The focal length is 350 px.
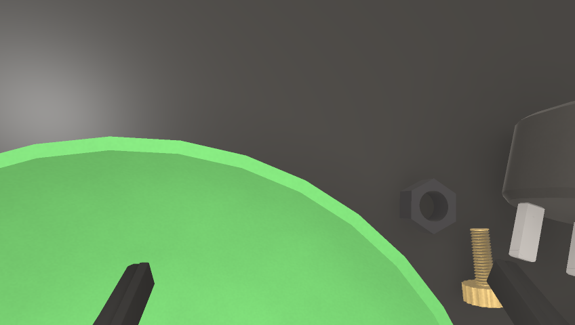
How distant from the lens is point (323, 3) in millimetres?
128

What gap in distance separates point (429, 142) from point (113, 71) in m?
0.112

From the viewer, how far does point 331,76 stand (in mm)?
125

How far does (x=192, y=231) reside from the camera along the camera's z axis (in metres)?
0.097

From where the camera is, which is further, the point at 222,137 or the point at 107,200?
the point at 222,137

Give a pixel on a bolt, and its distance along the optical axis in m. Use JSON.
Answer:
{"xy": [483, 267], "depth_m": 0.115}

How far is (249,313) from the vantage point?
0.350ft

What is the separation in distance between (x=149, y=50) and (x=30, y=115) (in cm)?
4.2

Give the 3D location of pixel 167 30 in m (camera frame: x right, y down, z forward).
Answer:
(-0.041, -0.045, 0.118)

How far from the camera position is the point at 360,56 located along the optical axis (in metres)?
0.127

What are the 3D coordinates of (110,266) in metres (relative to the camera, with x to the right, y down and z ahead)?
(-0.050, 0.030, 0.099)

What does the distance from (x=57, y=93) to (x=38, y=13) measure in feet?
0.089

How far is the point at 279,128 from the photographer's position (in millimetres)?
119

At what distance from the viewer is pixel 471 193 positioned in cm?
12.7

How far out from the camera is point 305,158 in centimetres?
12.0

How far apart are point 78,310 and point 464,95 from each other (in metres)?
0.148

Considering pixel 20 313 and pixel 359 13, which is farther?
pixel 359 13

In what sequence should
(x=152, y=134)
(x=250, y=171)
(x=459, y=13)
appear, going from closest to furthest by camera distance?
(x=250, y=171) → (x=152, y=134) → (x=459, y=13)
